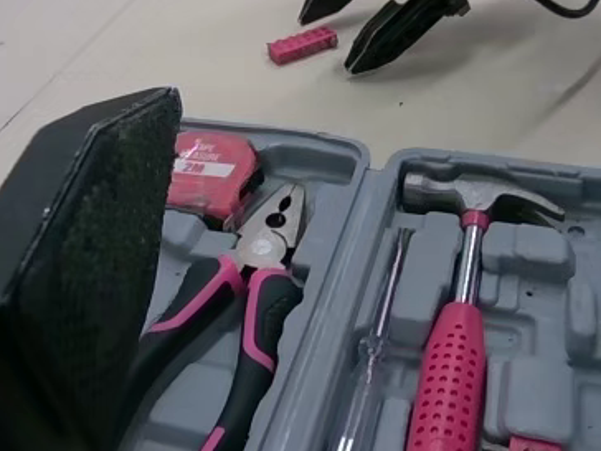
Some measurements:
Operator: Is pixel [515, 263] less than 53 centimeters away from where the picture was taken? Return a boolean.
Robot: True
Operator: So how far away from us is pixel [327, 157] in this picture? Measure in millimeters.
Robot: Around 314 millimeters.
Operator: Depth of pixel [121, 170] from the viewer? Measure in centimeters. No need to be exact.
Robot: That's 8 centimeters.
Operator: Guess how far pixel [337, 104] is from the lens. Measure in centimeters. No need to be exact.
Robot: Around 39 centimeters.
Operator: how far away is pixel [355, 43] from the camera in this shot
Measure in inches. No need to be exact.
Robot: Approximately 16 inches.
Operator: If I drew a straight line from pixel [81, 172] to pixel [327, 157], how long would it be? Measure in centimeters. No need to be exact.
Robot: Looks like 25 centimeters.
